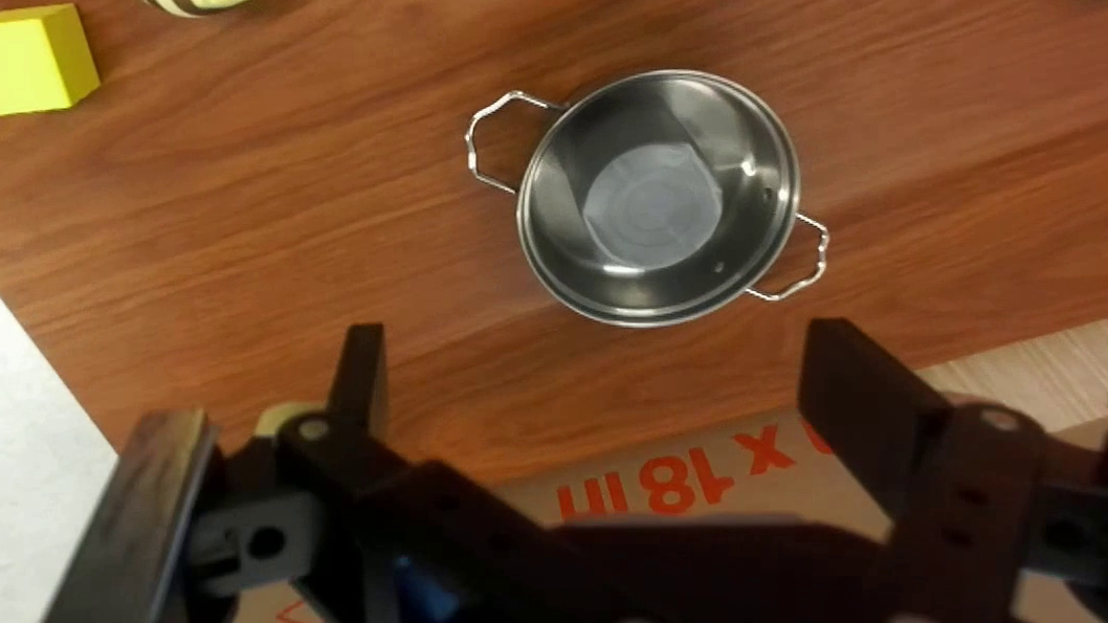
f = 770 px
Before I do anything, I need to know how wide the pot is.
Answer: 0.102 m
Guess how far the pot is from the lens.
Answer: 0.247 m
